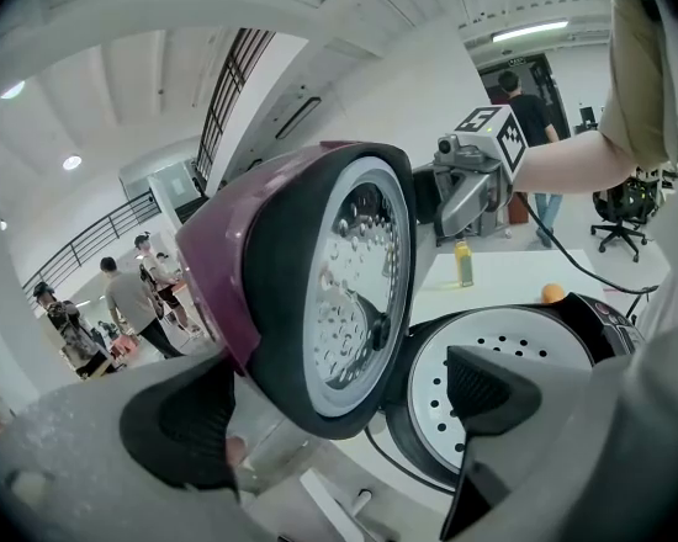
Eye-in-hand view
(1) Between pixel column 217, row 134 and pixel column 469, row 196, which is further from where the shot was taken?
Solution: pixel column 217, row 134
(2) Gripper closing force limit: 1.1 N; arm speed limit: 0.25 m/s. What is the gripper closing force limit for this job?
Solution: The gripper closing force limit is 1.1 N.
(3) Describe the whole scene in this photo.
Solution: A gripper camera looks out over an open cooker with a purple and black lid in a bright, white-walled room. Another gripper device with black-and-white markers is held nearby by a person's arm, next to a white table. Several people are standing or walking in the background, and there are dark railings on the upper level.
(4) Pick the nearer of the yellow bottle at pixel column 464, row 264 and pixel column 298, row 111.
Solution: the yellow bottle at pixel column 464, row 264
(5) need distance the yellow bottle at pixel column 464, row 264 to pixel column 298, row 111
A rough figure will do.
Solution: 302 cm
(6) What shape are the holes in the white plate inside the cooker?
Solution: The holes are round.
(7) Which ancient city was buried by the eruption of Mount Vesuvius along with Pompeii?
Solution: Herculaneum was buried along with Pompeii in AD 79.
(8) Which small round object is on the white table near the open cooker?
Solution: An orange ball-like object
